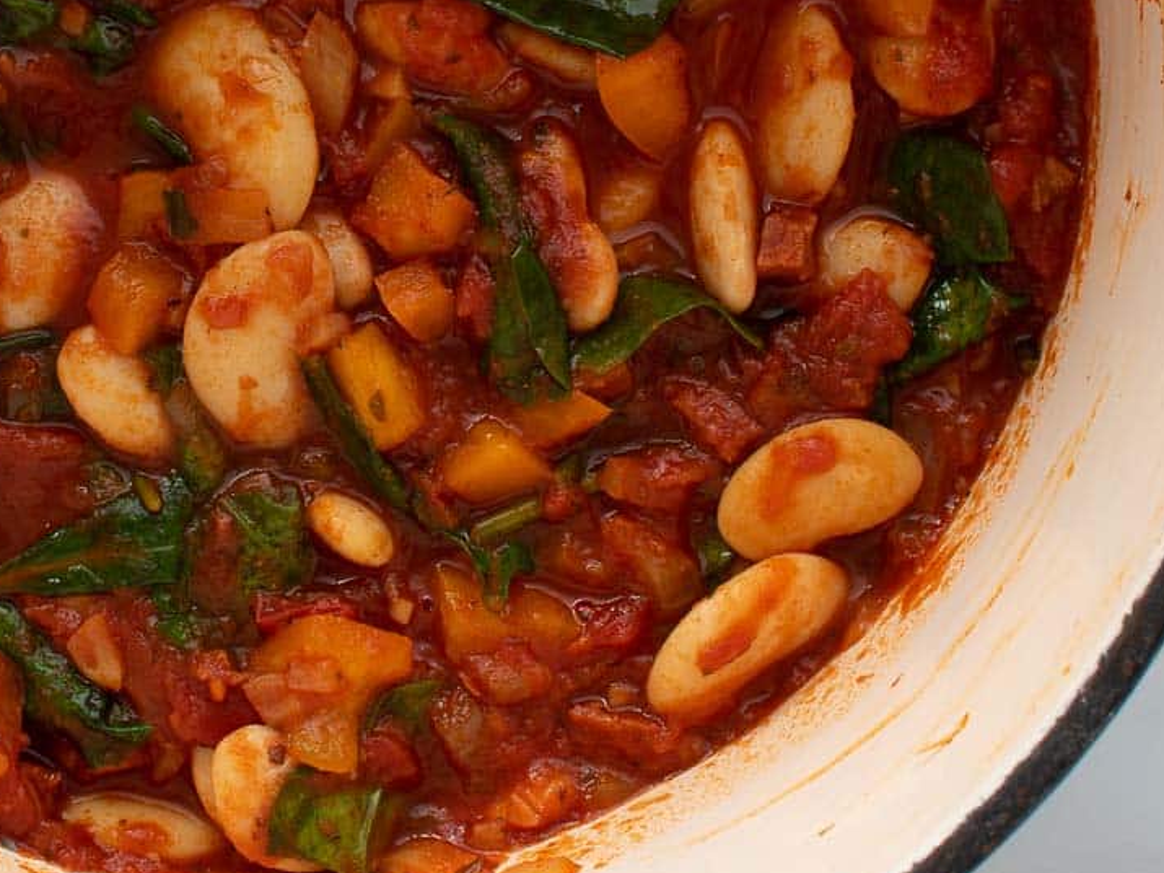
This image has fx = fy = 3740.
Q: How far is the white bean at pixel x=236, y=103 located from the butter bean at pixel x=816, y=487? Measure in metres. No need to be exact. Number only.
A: 0.09
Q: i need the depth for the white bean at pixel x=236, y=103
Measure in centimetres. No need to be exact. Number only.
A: 50
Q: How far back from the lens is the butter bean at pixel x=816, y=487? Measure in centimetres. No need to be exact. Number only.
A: 49
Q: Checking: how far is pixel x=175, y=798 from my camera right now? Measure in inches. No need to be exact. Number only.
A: 20
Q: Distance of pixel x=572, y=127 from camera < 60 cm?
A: Yes
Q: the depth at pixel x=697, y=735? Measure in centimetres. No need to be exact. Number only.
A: 50
